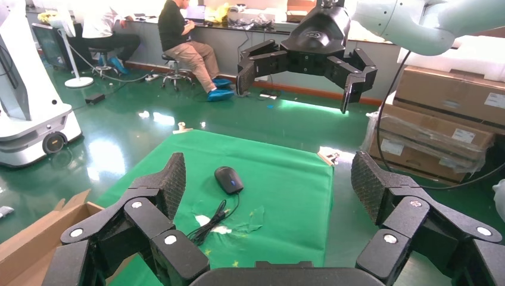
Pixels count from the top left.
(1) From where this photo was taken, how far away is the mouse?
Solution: 71 centimeters
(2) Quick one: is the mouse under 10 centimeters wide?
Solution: yes
